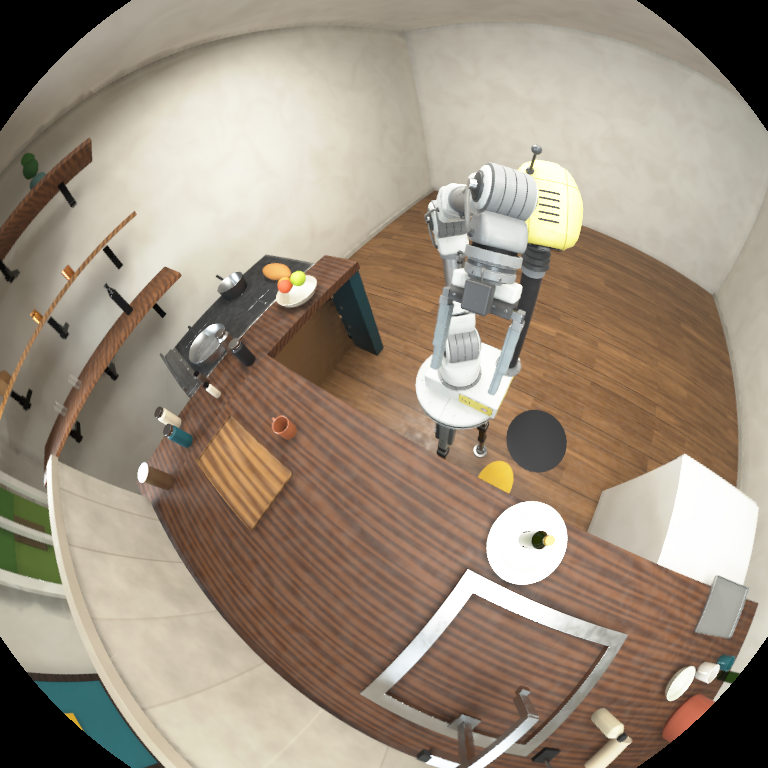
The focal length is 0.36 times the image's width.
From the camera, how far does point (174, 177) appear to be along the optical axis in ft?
4.077

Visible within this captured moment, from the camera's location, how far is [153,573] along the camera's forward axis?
1.988 ft

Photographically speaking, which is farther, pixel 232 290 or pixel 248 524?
pixel 232 290

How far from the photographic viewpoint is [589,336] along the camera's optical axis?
6.650ft

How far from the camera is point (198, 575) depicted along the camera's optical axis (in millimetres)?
807

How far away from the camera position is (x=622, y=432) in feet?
5.109

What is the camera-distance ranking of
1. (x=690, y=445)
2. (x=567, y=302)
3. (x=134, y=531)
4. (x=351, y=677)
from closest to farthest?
(x=351, y=677) < (x=134, y=531) < (x=690, y=445) < (x=567, y=302)

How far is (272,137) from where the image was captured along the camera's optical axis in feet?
5.468

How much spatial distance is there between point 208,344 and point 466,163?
439.1cm

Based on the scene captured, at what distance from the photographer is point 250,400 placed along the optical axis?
47.82 inches

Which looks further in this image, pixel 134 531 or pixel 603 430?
pixel 603 430

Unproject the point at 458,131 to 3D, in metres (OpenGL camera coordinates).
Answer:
(1.118, 3.789, -2.822)

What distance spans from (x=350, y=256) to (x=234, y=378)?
254.1 centimetres

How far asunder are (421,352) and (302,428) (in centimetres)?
143.6

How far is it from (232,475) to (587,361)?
2616 mm

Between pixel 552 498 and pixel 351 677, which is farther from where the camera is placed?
pixel 552 498

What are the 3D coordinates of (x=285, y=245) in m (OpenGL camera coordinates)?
(-1.009, 1.419, -2.472)

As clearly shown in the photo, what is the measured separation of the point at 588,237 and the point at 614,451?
10.095 ft

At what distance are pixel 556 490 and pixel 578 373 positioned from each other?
0.987 metres

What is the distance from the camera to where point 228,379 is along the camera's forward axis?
51.99 inches

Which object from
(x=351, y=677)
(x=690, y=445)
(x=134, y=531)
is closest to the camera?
(x=351, y=677)

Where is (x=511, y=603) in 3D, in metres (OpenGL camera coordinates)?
(0.388, -0.669, -0.593)

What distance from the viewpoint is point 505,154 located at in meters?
2.772
